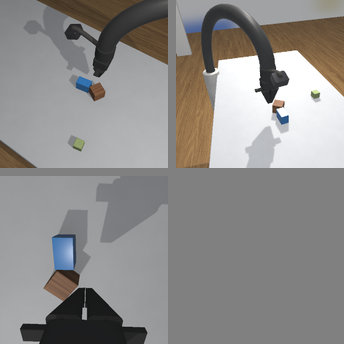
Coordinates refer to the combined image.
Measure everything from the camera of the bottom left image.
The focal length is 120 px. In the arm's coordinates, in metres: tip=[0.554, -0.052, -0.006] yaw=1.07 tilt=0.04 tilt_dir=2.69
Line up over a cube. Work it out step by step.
Cube: at (62, 283)
Spot straight below the gripper: (86, 271)
Error right in the image: about -0.033 m
Error up in the image: about -0.003 m
Image right, in the arm's axes = (cos(yaw), sin(yaw)) = (cos(1.07), sin(1.07)) = (0.480, 0.877)
Image up, in the arm's axes = (-sin(yaw), cos(yaw)) = (-0.877, 0.480)
Move = error right * image right + error up * image up = -0.033 * (0.480, 0.877) + (-0.003) * (-0.877, 0.480) = (-0.013, -0.030) m
New position = tip + move = (0.554, -0.052) + (-0.013, -0.030) = (0.541, -0.082) m
Length of the move = sqrt((-0.013)^2 + (-0.030)^2) = 0.033 m
Lined up already (within 0.02 m)? 0.033 >= 0.02, so no
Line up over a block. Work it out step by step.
Block: at (64, 251)
Spot straight below the gripper: (86, 271)
Error right in the image: about -0.030 m
Error up in the image: about 0.045 m
Image right, in the arm's axes = (cos(yaw), sin(yaw)) = (cos(1.07), sin(1.07)) = (0.480, 0.877)
Image up, in the arm's axes = (-sin(yaw), cos(yaw)) = (-0.877, 0.480)
Move = error right * image right + error up * image up = -0.030 * (0.480, 0.877) + 0.045 * (-0.877, 0.480) = (-0.054, -0.005) m
New position = tip + move = (0.554, -0.052) + (-0.054, -0.005) = (0.500, -0.057) m
Length of the move = sqrt((-0.054)^2 + (-0.005)^2) = 0.054 m
Lined up already (within 0.02 m)? 0.054 >= 0.02, so no
